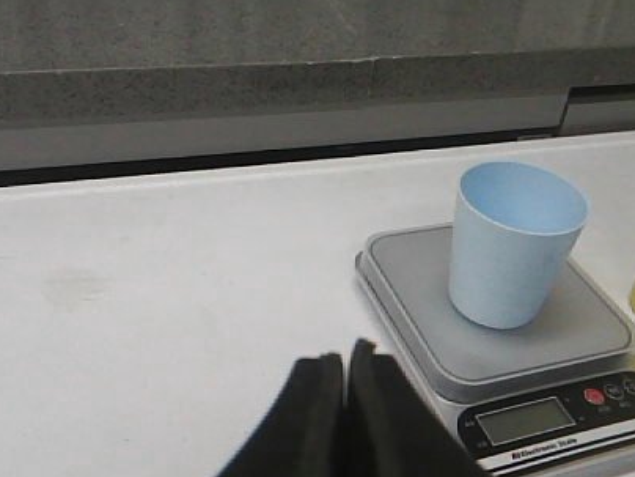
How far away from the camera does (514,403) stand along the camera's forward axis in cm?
44.4

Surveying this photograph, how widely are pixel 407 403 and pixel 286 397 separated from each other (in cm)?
1.7

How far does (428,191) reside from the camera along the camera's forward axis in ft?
2.160

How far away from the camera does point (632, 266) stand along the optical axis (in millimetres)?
595

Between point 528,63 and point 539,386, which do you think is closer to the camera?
point 539,386

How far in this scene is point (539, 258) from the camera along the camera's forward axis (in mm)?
422

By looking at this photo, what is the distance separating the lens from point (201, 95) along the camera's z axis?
1.983 feet

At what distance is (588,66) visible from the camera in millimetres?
706

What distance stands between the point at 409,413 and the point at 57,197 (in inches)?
21.63

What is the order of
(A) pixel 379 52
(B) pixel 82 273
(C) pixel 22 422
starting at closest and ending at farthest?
(C) pixel 22 422 < (B) pixel 82 273 < (A) pixel 379 52

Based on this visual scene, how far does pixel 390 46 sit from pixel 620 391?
343 mm

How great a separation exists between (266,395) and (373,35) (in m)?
0.350

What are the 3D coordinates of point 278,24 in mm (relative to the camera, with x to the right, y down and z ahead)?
(-33, -186, 671)

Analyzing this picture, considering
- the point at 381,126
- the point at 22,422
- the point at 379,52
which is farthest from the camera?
the point at 381,126

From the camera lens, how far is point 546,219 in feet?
1.512

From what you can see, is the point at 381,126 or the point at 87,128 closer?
the point at 87,128

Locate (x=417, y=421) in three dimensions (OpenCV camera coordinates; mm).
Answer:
(13, 23, 98)

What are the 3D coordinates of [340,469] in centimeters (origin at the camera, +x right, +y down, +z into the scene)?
(0.3, 3.1, 10.5)

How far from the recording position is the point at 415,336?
462mm

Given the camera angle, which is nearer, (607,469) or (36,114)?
(607,469)

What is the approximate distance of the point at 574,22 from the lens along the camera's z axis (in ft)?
2.440

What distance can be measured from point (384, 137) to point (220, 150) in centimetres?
15.1

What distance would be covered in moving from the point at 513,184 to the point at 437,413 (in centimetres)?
14.4
